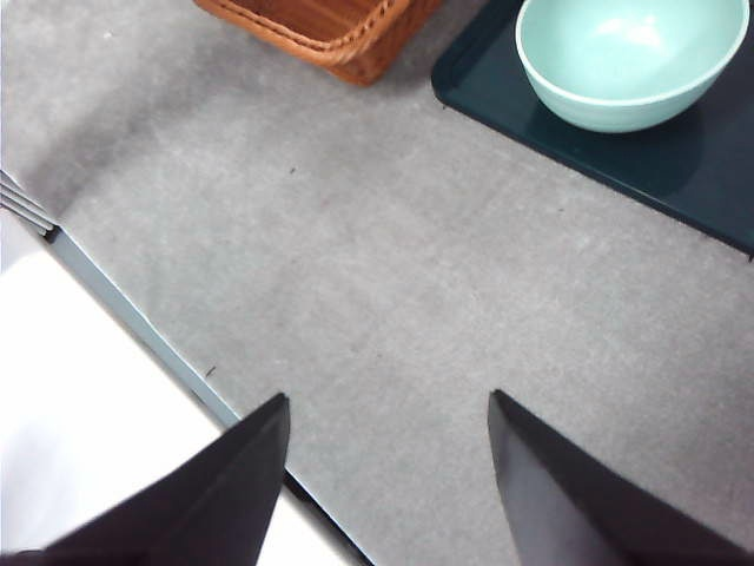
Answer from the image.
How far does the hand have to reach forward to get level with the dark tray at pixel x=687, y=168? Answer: Roughly 8.4 inches.
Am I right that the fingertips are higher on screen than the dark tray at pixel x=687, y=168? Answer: No.
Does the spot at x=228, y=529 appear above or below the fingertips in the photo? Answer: In the photo, the spot at x=228, y=529 is below the fingertips.
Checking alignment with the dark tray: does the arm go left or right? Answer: It's right for the dark tray.
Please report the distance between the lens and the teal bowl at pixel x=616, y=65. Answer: It's roughly 13.9 inches from the lens.
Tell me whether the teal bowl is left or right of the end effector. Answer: Pretty sure it's right.
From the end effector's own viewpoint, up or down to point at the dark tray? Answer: Direction: up.
